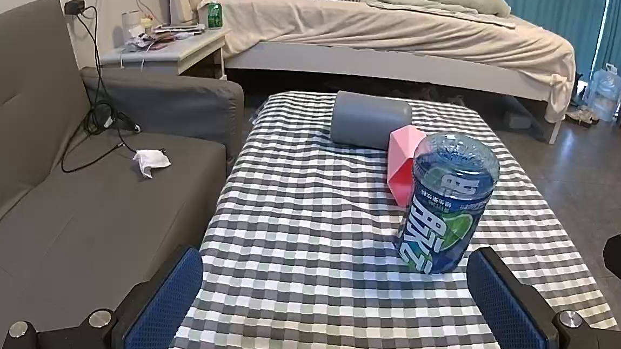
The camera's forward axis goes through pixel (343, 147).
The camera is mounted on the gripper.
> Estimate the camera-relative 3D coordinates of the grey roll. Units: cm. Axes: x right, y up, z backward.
(3.8, 4.4, -42.6)
